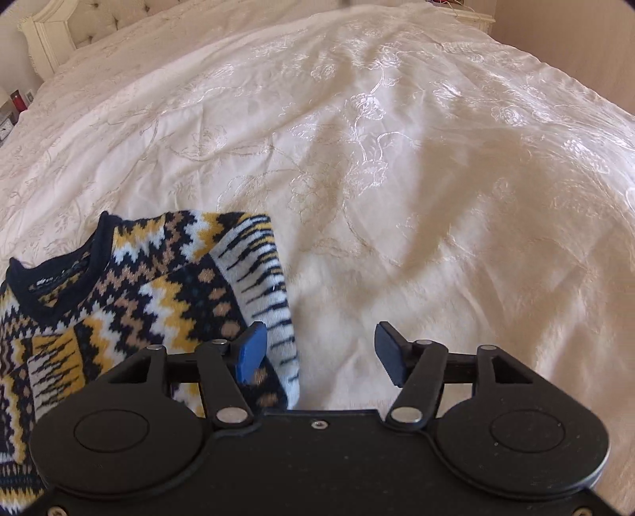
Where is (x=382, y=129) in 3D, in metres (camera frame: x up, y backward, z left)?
(0.137, -0.275, -0.062)

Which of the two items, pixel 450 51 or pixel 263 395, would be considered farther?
pixel 450 51

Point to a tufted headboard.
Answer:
(59, 28)

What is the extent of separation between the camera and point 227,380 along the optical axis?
7.1 centimetres

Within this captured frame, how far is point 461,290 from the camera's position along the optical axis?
17.9 cm

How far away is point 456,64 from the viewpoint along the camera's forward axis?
0.381 m

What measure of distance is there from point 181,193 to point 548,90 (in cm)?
56.8

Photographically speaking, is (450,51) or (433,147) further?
(450,51)

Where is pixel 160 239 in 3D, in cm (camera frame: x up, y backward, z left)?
(1.9, -22.1, 13.5)

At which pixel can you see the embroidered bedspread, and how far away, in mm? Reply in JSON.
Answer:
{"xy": [397, 158], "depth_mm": 254}

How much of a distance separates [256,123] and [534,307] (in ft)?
1.036

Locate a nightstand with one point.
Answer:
(4,124)

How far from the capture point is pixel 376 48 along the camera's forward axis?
418mm

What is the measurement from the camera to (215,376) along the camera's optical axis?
0.073 meters

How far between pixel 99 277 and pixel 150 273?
2.31 inches

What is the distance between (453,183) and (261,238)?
6.37 inches

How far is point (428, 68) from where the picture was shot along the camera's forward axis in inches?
14.29

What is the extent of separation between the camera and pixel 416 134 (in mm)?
278

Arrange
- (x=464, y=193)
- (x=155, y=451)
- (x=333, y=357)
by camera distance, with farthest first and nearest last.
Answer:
(x=464, y=193) → (x=333, y=357) → (x=155, y=451)

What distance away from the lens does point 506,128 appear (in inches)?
9.38
